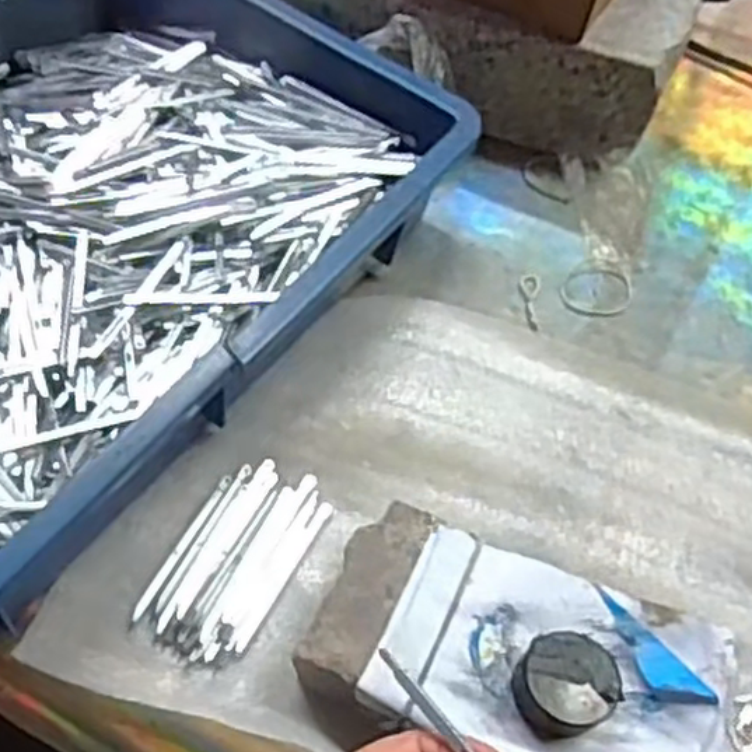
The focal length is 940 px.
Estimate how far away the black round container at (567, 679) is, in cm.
38.6
